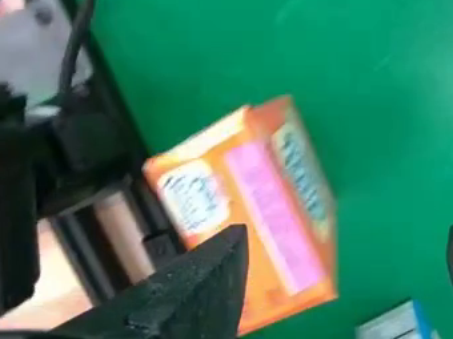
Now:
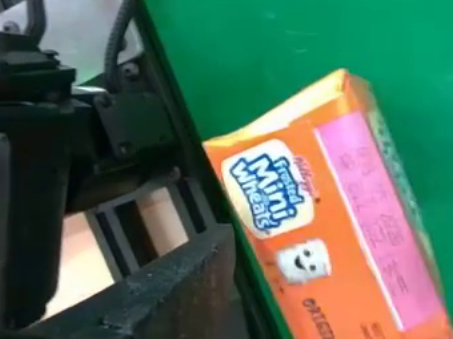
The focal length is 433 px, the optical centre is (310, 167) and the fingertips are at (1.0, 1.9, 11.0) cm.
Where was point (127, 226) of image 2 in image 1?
[86, 227]
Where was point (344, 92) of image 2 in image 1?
[247, 125]
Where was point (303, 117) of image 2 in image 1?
[215, 147]
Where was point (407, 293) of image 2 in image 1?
[297, 266]
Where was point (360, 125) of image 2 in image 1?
[259, 150]
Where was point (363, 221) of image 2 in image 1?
[264, 217]
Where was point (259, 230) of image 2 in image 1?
[188, 228]
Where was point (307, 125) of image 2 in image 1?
[218, 152]
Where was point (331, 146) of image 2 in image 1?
[237, 166]
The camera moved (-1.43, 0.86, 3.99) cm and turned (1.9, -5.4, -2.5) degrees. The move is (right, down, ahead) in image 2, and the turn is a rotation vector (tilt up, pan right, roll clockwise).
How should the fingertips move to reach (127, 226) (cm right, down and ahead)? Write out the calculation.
Same point in image 1: (86, 227)
Lens distortion: small
Without the rotation = (86, 227) rotated by (-1.9, 5.4, 2.5) degrees = (132, 230)
Shift in x = 132 − 127 = 5 px, too small to triangulate
Estimated depth ≈ 23.3 cm
Right of the camera = (x − centre x) × depth ÷ focal length = (127 − 310) × 23.3 ÷ 433 = -9.8 cm
Down from the camera = (y − centre y) × depth ÷ focal length = (226 − 167) × 23.3 ÷ 433 = 3.2 cm
From the fingertips = (right, down, depth) − fingertips = (-9.8, 3.2, 23.3) − (1.0, 1.9, 11.0) = (-10.8, 1.3, 12.3) cm
Would the fingertips close on that exact spot? no
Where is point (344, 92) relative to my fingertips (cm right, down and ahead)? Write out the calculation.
Same point in image 1: (247, 125)
Lens distortion: small
Without the rotation = (247, 125) rotated by (-1.9, 5.4, 2.5) degrees = (290, 138)
Shift in x = 290 − 344 = -54 px
Pixels from centre = 290 − 310 = -20 px
Depth = (focal length × move right − pixels from centre × move ahead) ÷ shift = (433 × (-1.43) − (-20) × 3.99) ÷ (-54) = (-619.19 − (-79.8)) ÷ (-54) = -539.39 ÷ (-54) = 10.0 cm
Right of the camera = (x − centre x) × depth ÷ focal length = (344 − 310) × 10.0 ÷ 433 = 0.8 cm
Down from the camera = (y − centre y) × depth ÷ focal length = (92 − 167) × 10.0 ÷ 433 = -1.7 cm
From the fingertips = (right, down, depth) − fingertips = (0.8, -1.7, 10.0) − (1.0, 1.9, 11.0) = (-0.2, -3.6, -1.0) cm
Would the fingertips close on that exact spot? no
